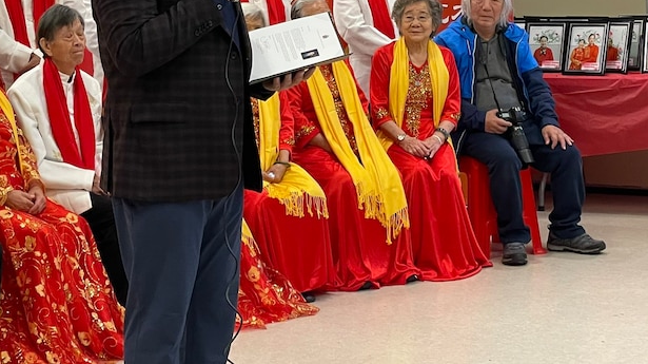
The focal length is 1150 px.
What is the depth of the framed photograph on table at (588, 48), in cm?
600.0
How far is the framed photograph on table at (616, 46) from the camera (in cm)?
595.3
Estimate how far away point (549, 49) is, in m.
6.12
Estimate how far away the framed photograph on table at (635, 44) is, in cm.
592.6
